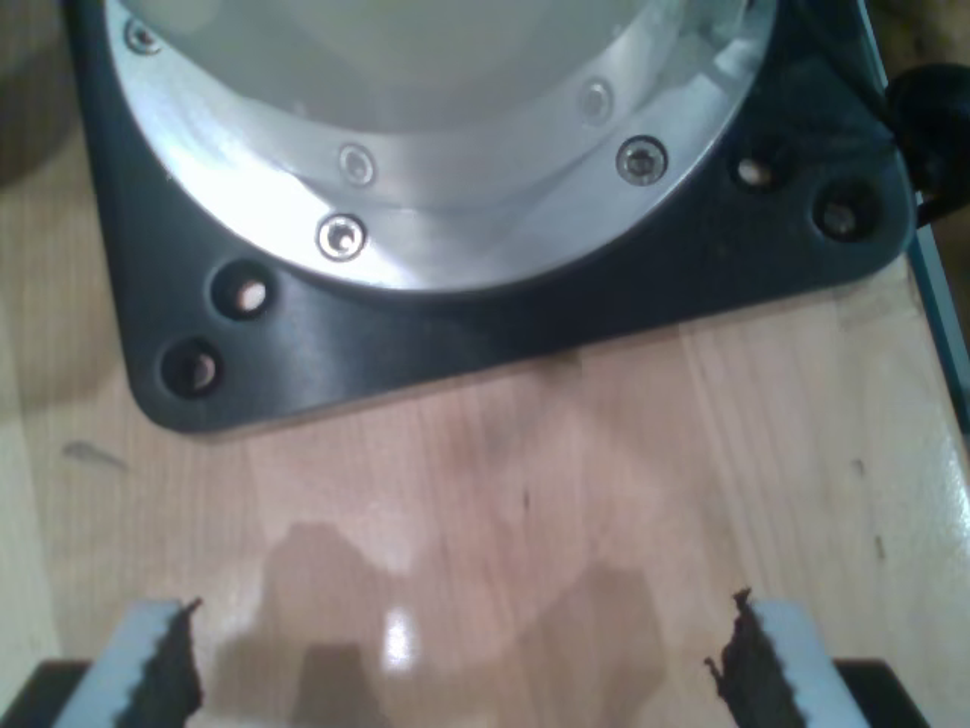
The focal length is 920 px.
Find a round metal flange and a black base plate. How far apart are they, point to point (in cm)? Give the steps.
Round metal flange: at (440, 235), depth: about 15.9 cm
Black base plate: at (725, 246), depth: about 16.5 cm
Gap across the image: about 5.0 cm
Depth gap = 16.5 - 15.9 = 0.6 cm
Straight-line distance = sqrt(gap across the image^2 + depth gap^2) = sqrt(5.0^2 + 0.6^2) = 5.0 cm
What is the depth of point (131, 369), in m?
0.17
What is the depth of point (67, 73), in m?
0.19
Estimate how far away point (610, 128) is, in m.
0.16
